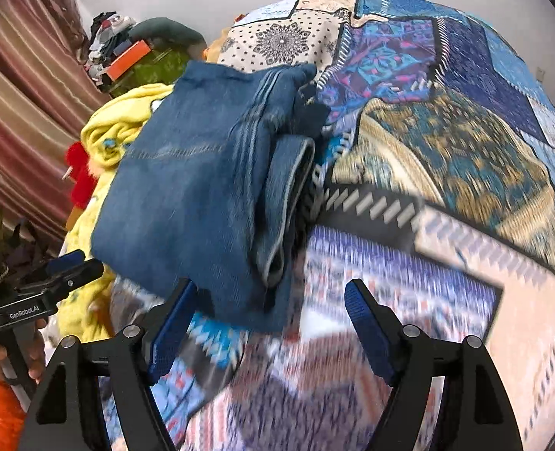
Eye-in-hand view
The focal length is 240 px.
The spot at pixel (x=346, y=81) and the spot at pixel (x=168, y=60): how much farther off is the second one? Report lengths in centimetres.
80 cm, approximately.

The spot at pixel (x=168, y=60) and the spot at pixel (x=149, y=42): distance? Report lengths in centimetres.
My estimate is 20 cm.

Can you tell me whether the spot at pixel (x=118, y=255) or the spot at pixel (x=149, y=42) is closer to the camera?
Should be the spot at pixel (x=118, y=255).

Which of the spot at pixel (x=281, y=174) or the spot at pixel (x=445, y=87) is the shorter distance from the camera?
The spot at pixel (x=281, y=174) is nearer.

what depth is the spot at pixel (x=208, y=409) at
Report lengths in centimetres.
Close to 14 cm.

